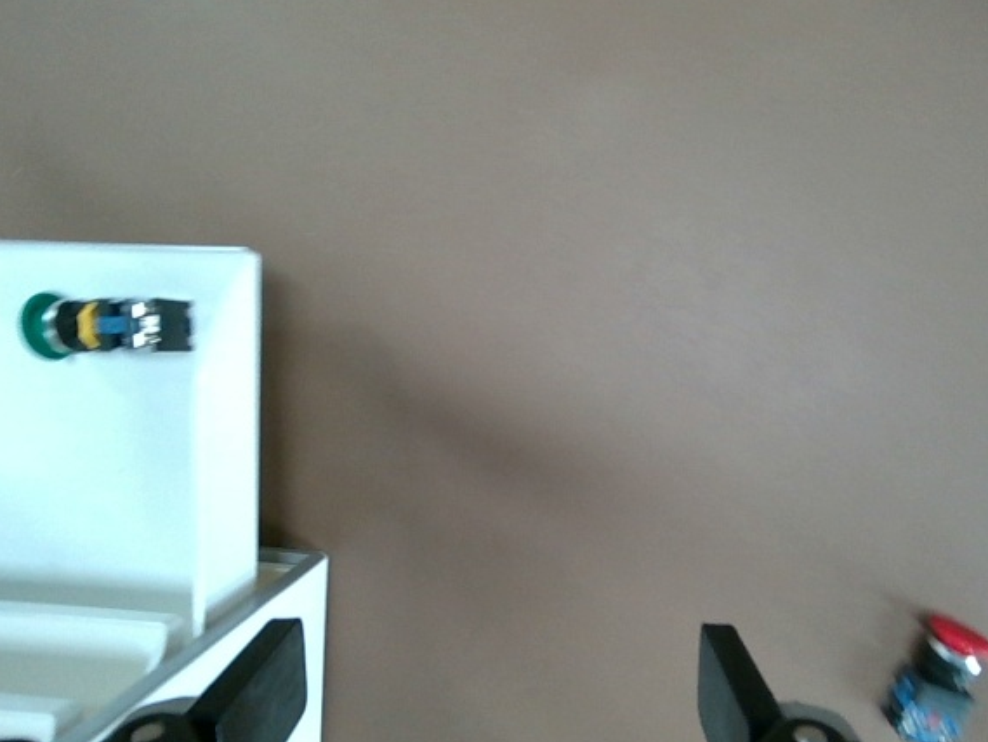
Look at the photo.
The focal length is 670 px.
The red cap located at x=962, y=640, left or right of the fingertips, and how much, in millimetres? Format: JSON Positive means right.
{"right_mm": 271}

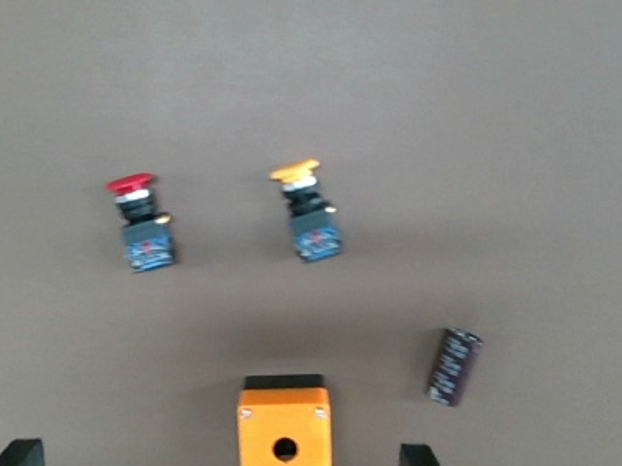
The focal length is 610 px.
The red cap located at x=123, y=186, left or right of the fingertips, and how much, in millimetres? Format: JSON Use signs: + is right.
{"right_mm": -101}

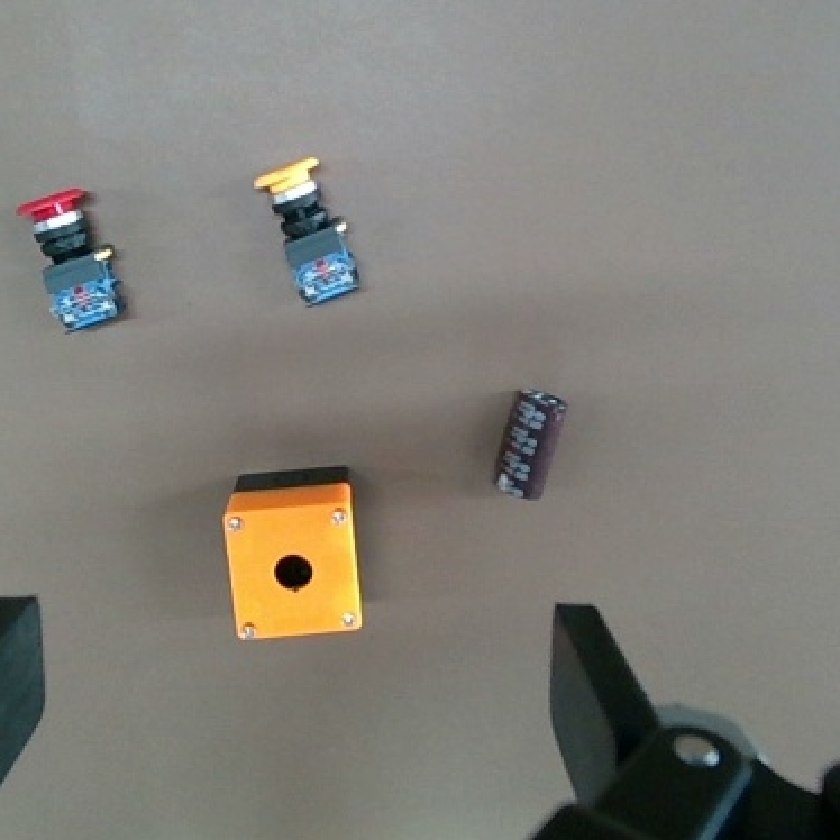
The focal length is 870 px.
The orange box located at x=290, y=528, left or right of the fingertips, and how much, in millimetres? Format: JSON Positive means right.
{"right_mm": -27}

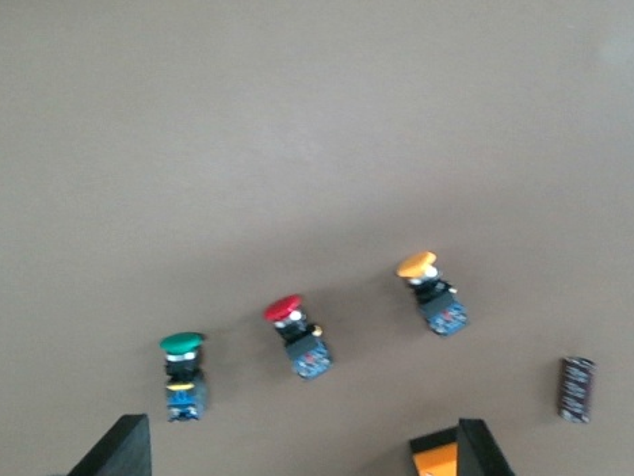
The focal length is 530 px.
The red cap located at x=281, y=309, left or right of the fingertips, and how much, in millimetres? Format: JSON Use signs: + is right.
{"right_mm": -45}

